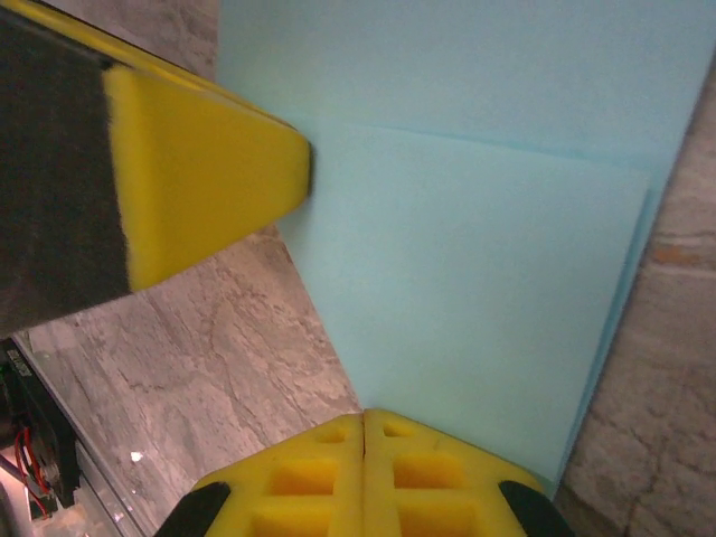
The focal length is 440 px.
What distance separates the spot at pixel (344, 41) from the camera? 82 millimetres, roughly.
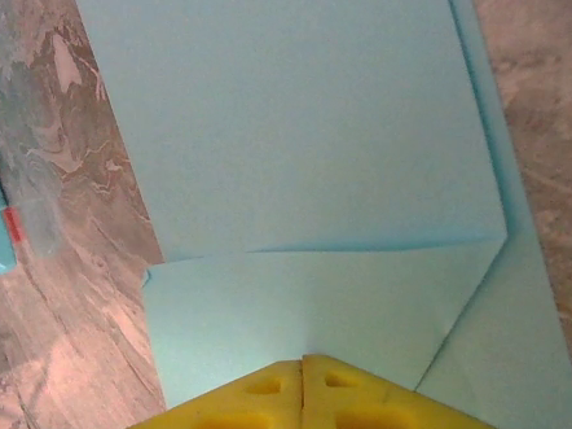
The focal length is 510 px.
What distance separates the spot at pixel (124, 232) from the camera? 156 millimetres, roughly.
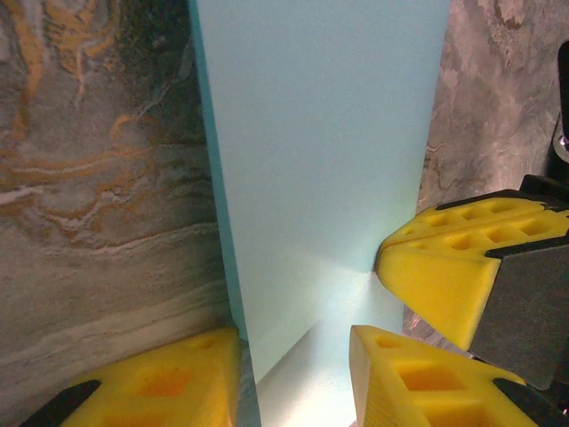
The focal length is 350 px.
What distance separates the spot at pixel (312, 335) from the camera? 117 millimetres, roughly.
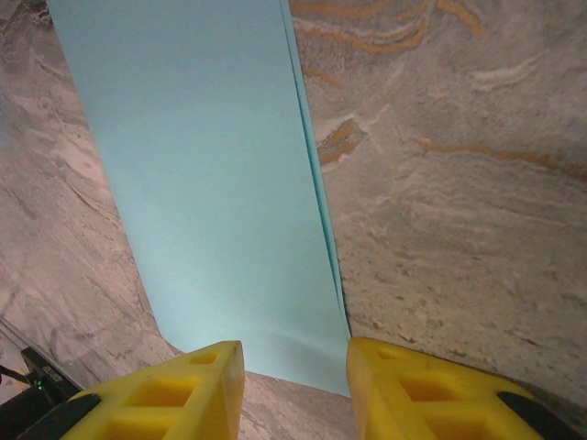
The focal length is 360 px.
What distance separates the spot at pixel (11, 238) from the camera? 288 millimetres, roughly.
